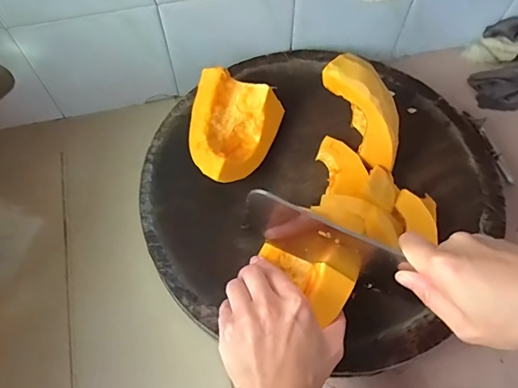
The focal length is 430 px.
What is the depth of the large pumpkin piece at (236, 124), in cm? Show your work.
Endpoints: (250, 83), (213, 180)
Physical span ≈ 11.1 cm
Span in the image = sqrt((250 - 213)^2 + (180 - 83)^2) = 104 px
Depth = focal length * physical span / span in the image = 430 * 11.1 / 104 = 45.9 cm
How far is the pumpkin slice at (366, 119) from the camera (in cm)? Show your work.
Endpoints: (334, 58), (392, 171)
Physical span ≈ 11.9 cm
Span in the image = sqrt((392 - 334)^2 + (171 - 58)^2) = 127 px
Depth = focal length * physical span / span in the image = 430 * 11.9 / 127 = 40.3 cm
